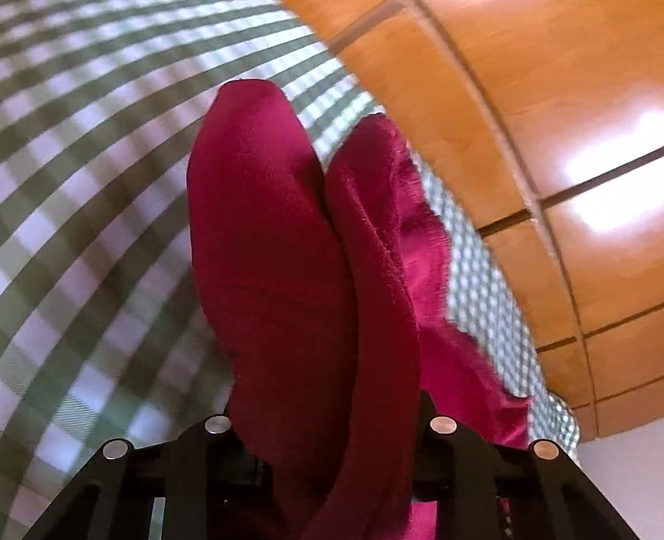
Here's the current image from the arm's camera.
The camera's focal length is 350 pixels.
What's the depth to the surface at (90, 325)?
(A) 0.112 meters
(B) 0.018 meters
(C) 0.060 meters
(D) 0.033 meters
A

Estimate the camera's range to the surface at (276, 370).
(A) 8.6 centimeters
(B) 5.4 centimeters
A

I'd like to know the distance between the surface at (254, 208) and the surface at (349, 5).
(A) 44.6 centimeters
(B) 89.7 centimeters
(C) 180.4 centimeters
A

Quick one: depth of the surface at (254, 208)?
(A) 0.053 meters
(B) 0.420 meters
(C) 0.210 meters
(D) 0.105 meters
D

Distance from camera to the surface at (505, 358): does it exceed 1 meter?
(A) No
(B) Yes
A

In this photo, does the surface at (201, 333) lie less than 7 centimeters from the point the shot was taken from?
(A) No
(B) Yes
A

